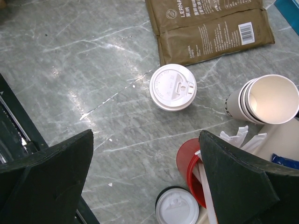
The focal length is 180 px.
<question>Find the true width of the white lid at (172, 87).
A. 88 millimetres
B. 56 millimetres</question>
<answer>A</answer>
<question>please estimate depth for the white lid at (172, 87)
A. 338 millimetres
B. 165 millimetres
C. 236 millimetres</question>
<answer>A</answer>
